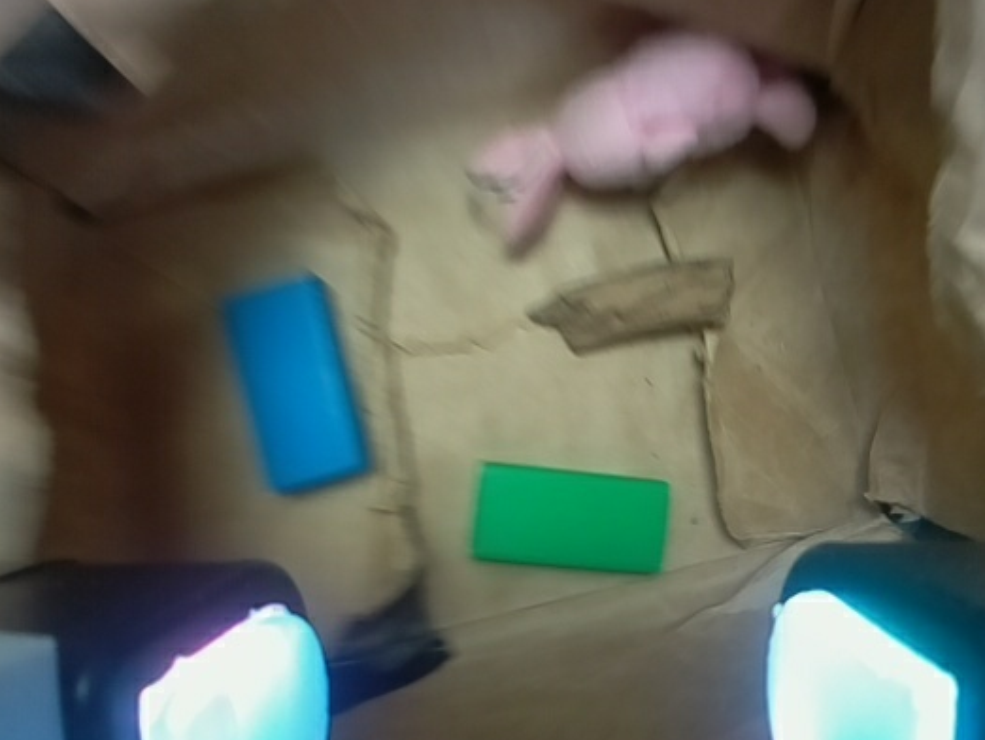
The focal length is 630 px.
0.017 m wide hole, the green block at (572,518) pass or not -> No.
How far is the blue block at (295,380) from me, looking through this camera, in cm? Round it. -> About 19 cm from the camera.
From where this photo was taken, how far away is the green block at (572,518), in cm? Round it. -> It's about 20 cm away.
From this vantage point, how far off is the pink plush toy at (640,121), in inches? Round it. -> Close to 7 in.
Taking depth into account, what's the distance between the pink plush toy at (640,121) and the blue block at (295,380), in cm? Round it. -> I'd say 13 cm.
